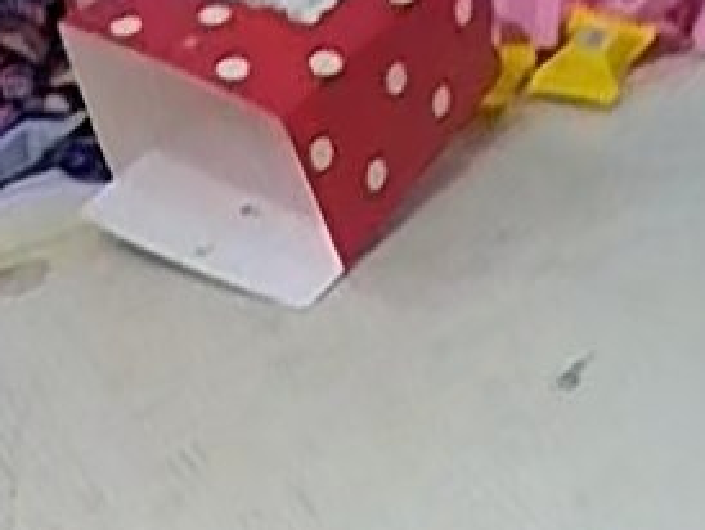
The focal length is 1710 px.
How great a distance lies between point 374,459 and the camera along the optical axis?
488 millimetres

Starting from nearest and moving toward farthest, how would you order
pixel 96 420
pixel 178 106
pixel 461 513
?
pixel 461 513 → pixel 96 420 → pixel 178 106

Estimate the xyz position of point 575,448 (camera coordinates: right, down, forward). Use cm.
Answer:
(6.4, 5.3, 49.6)

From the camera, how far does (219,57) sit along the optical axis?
573 mm

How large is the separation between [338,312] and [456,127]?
101 millimetres

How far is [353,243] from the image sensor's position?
595 mm

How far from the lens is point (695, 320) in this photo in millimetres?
552

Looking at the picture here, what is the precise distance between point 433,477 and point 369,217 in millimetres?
143

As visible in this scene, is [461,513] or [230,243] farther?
[230,243]

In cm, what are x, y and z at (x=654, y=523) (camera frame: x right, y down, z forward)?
(8.2, 7.0, 46.8)

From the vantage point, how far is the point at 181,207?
599mm

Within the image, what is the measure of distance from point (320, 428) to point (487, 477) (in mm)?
53

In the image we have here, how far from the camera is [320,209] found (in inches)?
22.63

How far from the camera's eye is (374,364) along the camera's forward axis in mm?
531

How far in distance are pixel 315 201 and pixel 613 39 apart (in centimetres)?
19.7

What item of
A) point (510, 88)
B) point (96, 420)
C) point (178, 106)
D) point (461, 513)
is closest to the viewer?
point (461, 513)

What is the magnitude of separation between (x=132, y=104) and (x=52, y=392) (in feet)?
0.40

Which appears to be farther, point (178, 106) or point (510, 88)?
point (510, 88)

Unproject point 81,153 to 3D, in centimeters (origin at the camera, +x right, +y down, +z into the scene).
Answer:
(-10.4, -4.3, 65.3)

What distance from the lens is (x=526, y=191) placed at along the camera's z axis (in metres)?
0.63

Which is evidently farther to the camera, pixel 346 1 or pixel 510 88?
pixel 510 88

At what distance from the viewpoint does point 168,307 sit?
568mm

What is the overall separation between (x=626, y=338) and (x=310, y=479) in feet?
0.40
